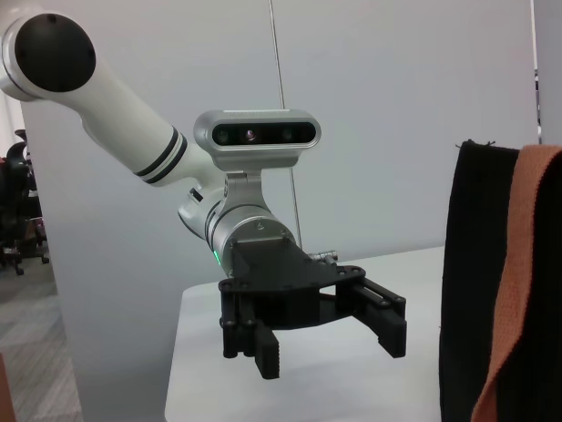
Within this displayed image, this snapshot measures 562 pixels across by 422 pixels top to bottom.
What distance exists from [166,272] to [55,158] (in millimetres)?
247

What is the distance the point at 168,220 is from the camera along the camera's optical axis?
891mm

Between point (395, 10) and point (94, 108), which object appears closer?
point (94, 108)

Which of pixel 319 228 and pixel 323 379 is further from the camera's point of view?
pixel 319 228

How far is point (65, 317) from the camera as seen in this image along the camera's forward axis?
90.6cm

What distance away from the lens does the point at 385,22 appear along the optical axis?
0.87 metres

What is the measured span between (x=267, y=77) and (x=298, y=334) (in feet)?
1.42

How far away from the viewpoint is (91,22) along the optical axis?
2.687ft

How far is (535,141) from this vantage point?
0.94 m

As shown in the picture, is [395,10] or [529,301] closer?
[529,301]

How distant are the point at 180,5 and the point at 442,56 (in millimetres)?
418

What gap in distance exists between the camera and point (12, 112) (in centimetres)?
440.5

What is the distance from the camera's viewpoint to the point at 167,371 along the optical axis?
3.063ft

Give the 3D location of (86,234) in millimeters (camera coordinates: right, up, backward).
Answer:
(-309, -38, -884)

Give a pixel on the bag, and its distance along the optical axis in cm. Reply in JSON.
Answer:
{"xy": [473, 281], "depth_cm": 31.0}

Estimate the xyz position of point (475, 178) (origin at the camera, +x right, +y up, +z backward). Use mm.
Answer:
(104, 18, -297)

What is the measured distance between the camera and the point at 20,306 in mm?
3238

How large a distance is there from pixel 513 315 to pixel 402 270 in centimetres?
58.3
